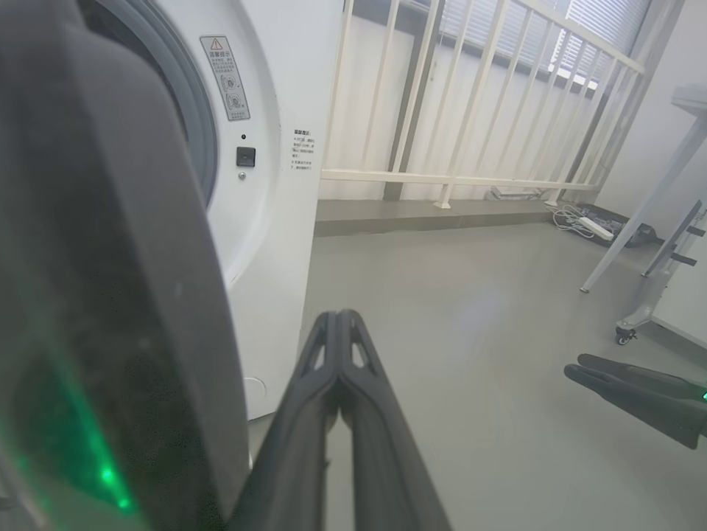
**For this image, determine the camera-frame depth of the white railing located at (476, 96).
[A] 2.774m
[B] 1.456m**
[B]

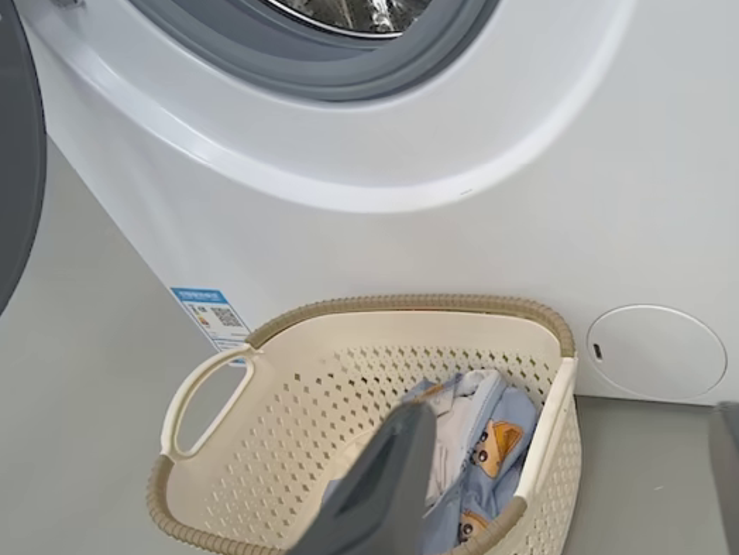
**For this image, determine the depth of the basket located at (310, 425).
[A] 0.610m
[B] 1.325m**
[A]

